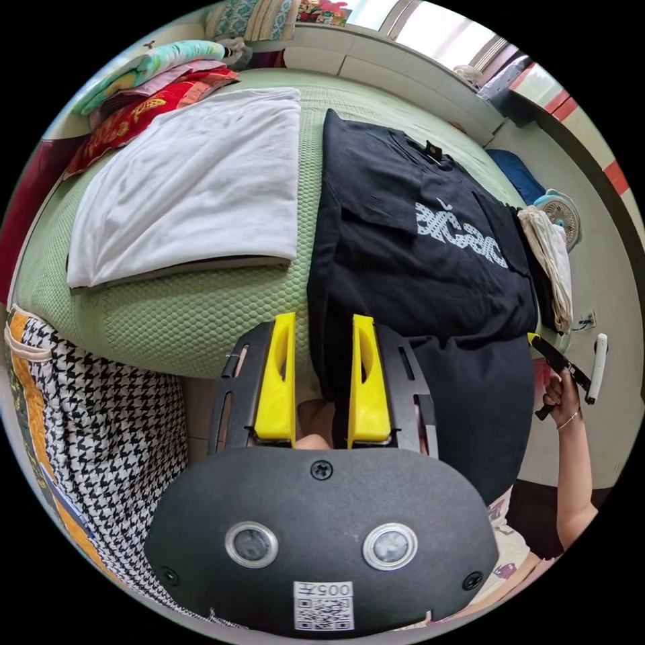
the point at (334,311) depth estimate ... 19 cm
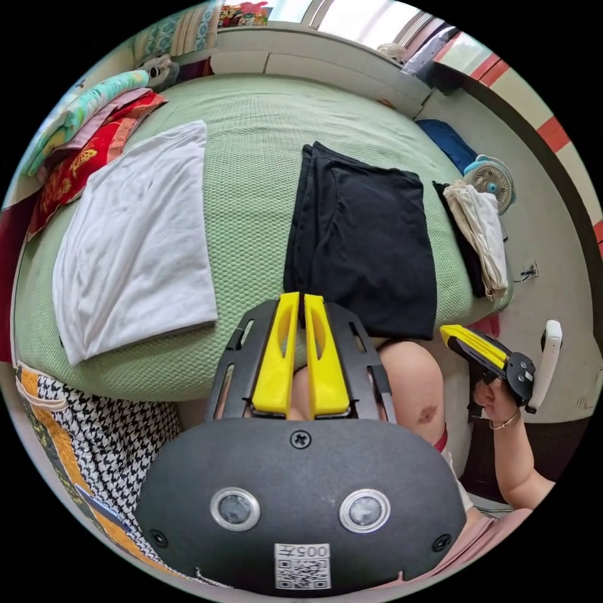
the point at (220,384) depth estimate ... 7 cm
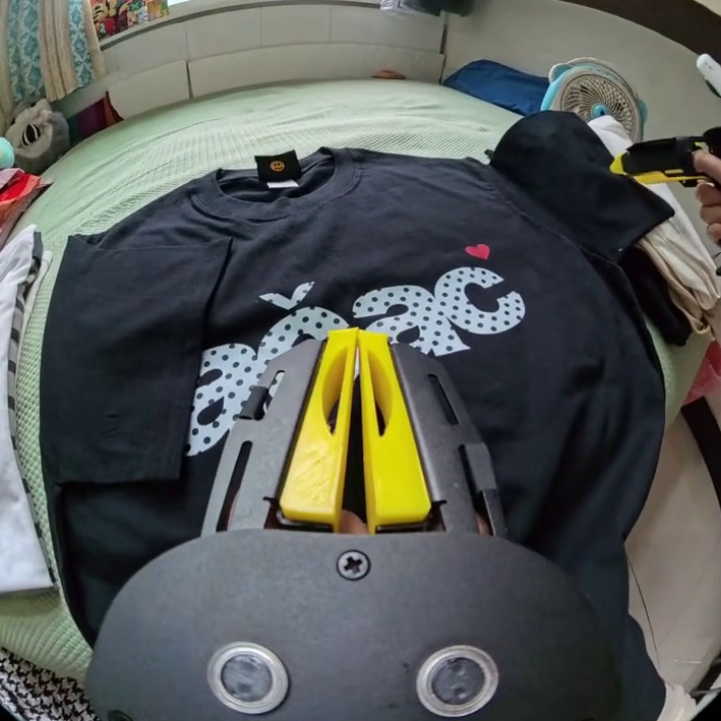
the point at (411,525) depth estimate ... 6 cm
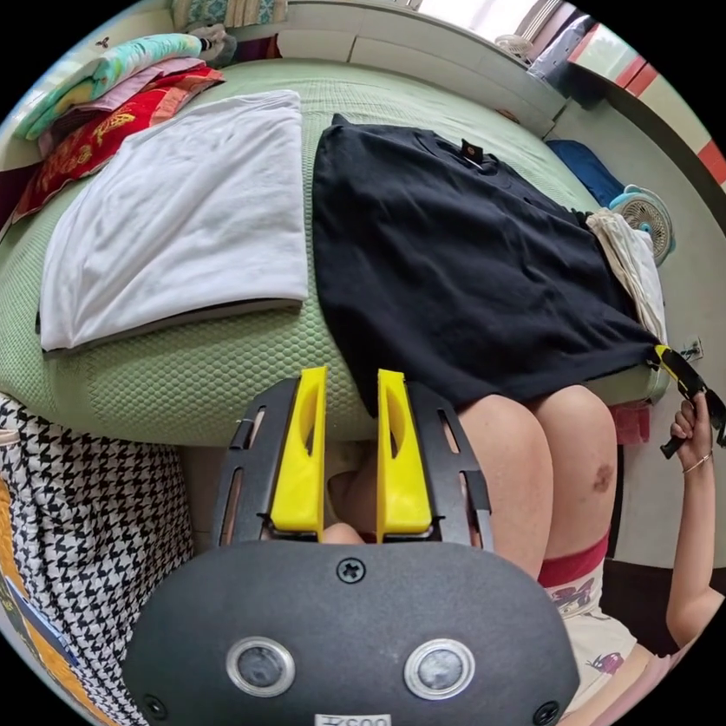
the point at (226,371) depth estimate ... 19 cm
